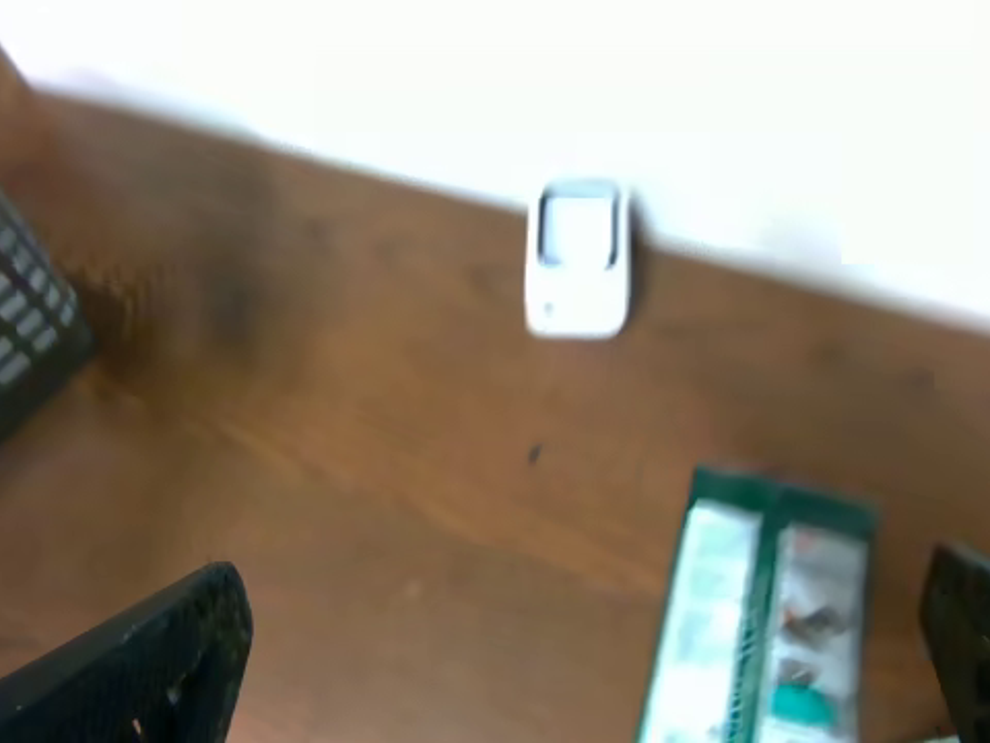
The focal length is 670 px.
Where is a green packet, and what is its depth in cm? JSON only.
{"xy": [757, 657], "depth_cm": 44.9}
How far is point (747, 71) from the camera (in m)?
0.513
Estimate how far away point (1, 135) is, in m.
0.813
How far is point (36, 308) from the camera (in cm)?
54.5
